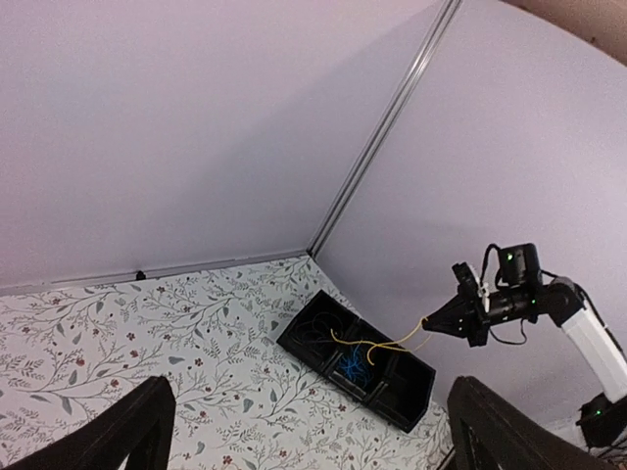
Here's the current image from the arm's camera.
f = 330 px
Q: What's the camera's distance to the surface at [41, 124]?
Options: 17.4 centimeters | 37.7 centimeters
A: 37.7 centimeters
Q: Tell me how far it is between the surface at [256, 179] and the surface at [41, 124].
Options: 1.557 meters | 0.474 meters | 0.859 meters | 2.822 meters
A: 0.474 meters
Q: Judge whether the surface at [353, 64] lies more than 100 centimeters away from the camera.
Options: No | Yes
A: No
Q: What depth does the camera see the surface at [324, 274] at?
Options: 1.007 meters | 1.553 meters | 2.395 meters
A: 1.007 meters
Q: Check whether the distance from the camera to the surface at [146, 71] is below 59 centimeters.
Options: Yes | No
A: Yes
